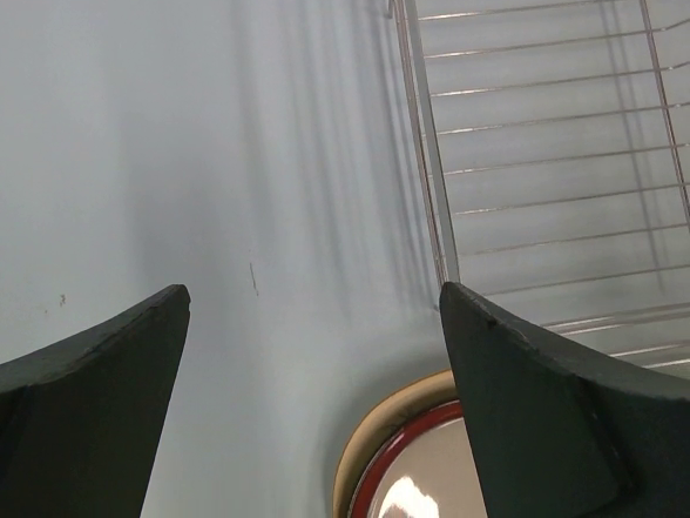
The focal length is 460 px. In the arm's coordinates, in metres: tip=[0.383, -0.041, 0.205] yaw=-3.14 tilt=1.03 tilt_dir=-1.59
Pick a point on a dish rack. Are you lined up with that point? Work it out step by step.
Dish rack: at (545, 62)
Spot straight below the gripper: (306, 302)
Gap right in the picture ≈ 0.192 m
Gap up in the picture ≈ 0.189 m
Picture right, in the arm's axes = (cos(yaw), sin(yaw)) = (cos(-3.14), sin(-3.14)) = (-1.000, -0.002)
Picture up, in the arm's axes = (-sin(yaw), cos(yaw)) = (0.002, -1.000)
Move = gap right × picture right + gap up × picture up = 0.192 × (-1.000, -0.002) + 0.189 × (0.002, -1.000) = (-0.192, -0.189) m
Target = tip + move = (0.383, -0.041) + (-0.192, -0.189) = (0.191, -0.230) m
Distance to move = √((-0.192)² + (-0.189)²) = 0.269 m
Lined up (within 0.02 m)? 0.269 ≥ 0.02, so no
